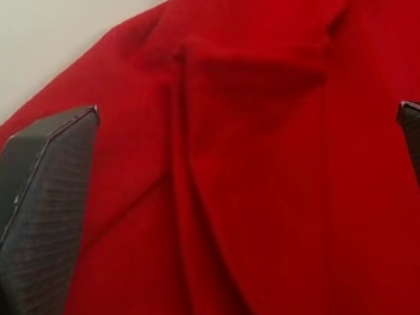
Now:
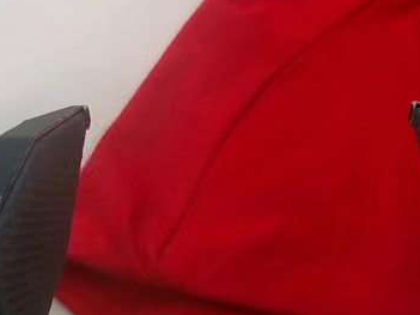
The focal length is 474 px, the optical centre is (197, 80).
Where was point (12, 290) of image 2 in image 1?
on the gripper
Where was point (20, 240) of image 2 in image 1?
on the gripper
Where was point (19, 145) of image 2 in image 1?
on the gripper
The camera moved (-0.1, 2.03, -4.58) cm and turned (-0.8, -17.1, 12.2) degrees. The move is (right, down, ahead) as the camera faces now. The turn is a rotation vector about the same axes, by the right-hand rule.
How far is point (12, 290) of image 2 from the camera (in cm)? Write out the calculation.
Same point in image 1: it moves with the camera, so can't triangulate
Depth by eye ≈ 6.2 cm
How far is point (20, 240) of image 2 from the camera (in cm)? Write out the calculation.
Same point in image 1: it moves with the camera, so can't triangulate
Depth by eye ≈ 6.5 cm
